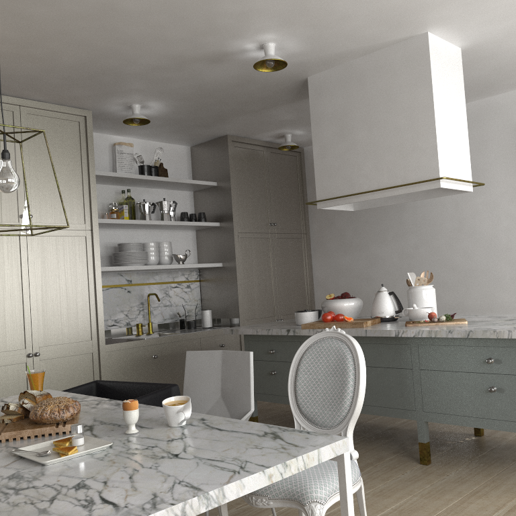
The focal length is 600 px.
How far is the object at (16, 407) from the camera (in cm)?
206.8
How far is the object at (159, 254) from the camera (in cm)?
523.8
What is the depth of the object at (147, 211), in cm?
513.9
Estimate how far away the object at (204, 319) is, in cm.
532.2
